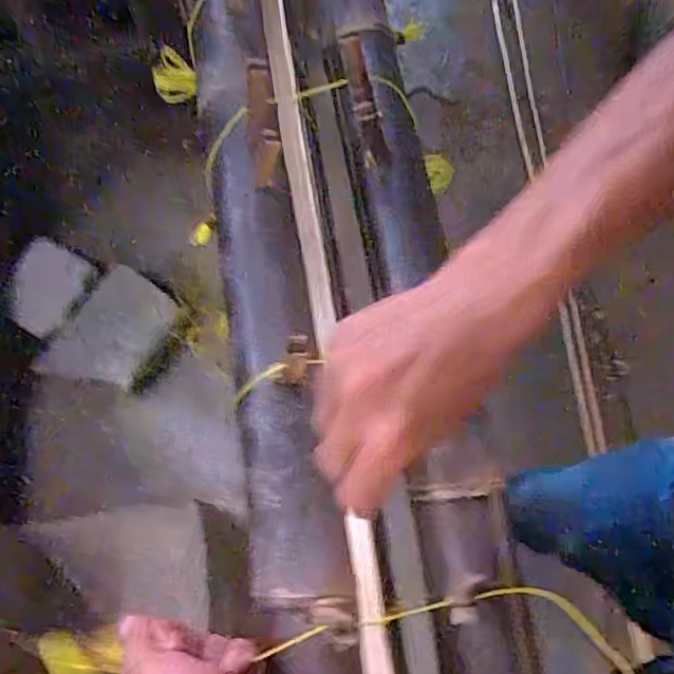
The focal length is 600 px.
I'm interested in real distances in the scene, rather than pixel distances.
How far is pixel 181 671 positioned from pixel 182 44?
0.505m

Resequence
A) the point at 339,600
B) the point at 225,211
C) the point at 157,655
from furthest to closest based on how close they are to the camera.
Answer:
1. the point at 225,211
2. the point at 339,600
3. the point at 157,655

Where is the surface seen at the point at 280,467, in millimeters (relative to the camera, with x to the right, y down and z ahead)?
(-35, 82, 376)

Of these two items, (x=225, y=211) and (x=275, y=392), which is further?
(x=225, y=211)

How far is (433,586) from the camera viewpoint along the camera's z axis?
1.157 ft

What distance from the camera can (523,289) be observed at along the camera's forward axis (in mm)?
275

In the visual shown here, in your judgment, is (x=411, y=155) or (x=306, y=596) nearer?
(x=306, y=596)

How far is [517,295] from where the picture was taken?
274 millimetres

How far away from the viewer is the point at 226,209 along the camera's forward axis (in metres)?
0.453

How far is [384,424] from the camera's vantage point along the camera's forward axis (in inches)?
9.93

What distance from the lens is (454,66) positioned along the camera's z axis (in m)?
0.582

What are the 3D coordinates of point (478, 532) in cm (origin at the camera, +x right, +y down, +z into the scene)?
(8.4, 11.7, 36.0)

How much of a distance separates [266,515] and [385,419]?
15.1 centimetres

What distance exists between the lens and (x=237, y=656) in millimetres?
330

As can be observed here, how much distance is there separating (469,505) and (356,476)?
0.441 feet

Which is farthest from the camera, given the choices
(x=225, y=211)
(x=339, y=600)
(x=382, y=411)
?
(x=225, y=211)

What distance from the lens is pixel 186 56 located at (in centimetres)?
55.4

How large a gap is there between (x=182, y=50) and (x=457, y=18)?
25.3 centimetres

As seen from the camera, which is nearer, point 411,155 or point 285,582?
point 285,582

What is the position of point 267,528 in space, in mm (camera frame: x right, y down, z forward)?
(-42, 117, 365)

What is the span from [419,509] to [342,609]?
0.072m

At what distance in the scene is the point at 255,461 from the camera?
1.237 ft

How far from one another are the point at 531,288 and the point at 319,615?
0.217m
